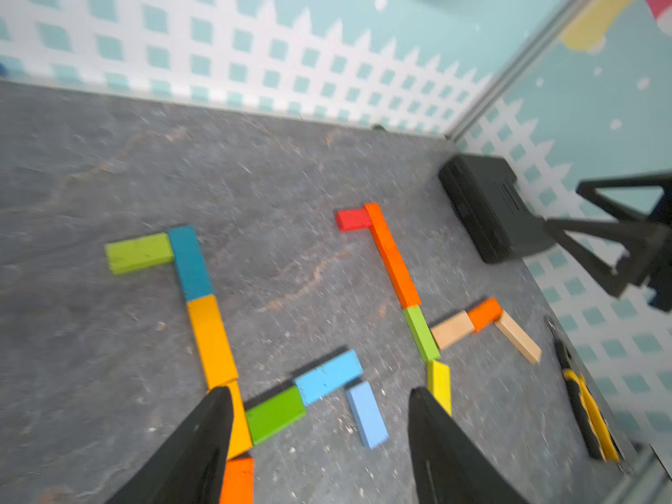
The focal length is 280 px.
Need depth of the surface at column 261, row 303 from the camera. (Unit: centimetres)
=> 35.2 cm
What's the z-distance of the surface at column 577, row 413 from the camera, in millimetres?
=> 510 mm
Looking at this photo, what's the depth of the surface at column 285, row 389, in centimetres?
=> 32.2 cm
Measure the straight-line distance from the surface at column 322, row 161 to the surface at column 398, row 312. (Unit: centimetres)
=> 28.4 cm
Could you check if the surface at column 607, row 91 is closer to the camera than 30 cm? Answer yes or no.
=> No
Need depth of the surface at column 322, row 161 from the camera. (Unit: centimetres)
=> 52.3 cm
